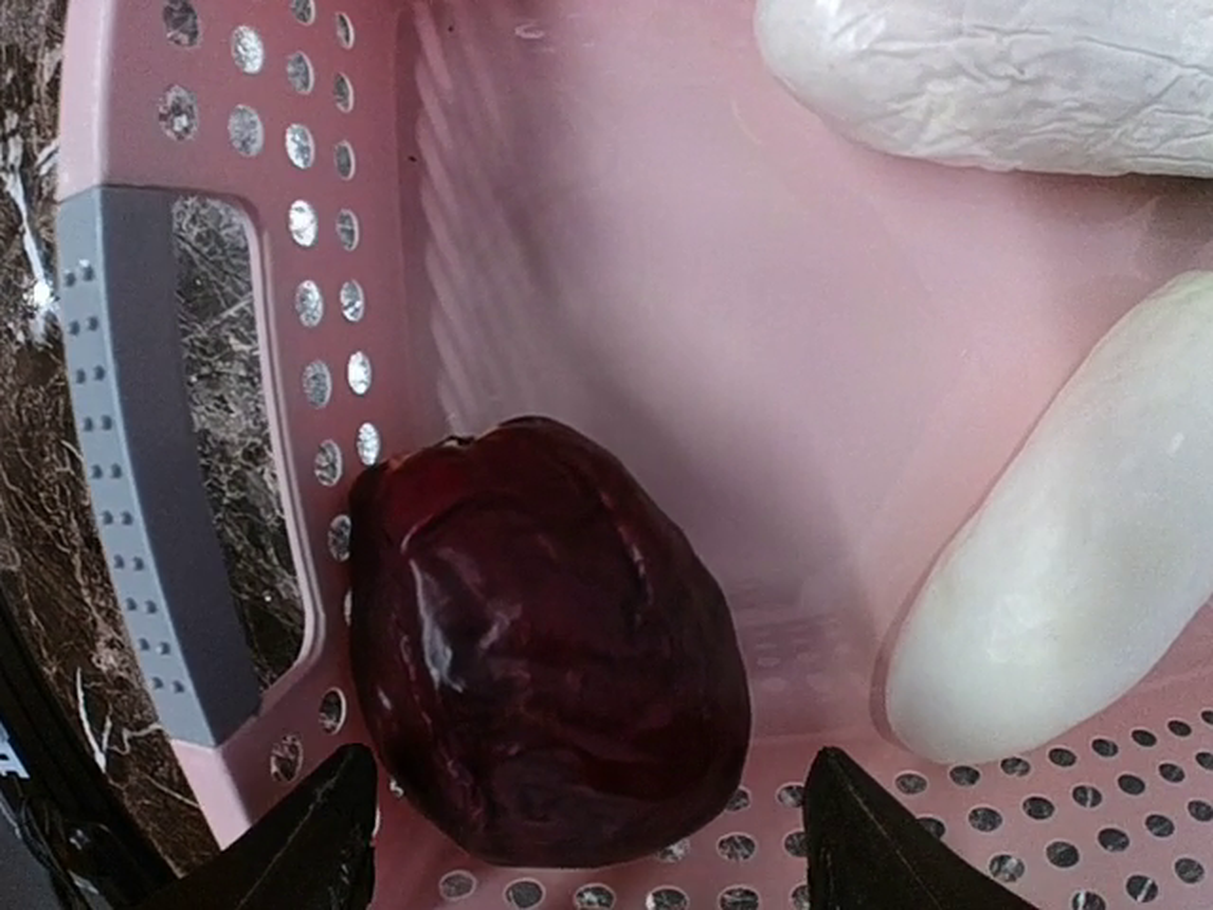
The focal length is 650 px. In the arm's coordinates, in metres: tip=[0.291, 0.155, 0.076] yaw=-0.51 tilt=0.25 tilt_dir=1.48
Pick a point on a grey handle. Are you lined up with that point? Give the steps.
Grey handle: pixel (133, 436)
Where the gripper would land: (591, 786)
Error right in the picture ≈ -0.056 m
Error up in the picture ≈ 0.059 m
Picture right, in the arm's axes = (cos(yaw), sin(yaw)) = (cos(-0.51), sin(-0.51)) = (0.873, -0.488)
Picture up, in the arm's axes = (-sin(yaw), cos(yaw)) = (0.488, 0.873)
Move = error right * picture right + error up * picture up = -0.056 * (0.873, -0.488) + 0.059 * (0.488, 0.873) = (-0.020, 0.079) m
Target = tip + move = (0.291, 0.155) + (-0.020, 0.079) = (0.271, 0.234) m
Length of the move = sqrt((-0.020)^2 + 0.079^2) = 0.081 m
Lined up (within 0.02 m)? 0.081 >= 0.02, so no
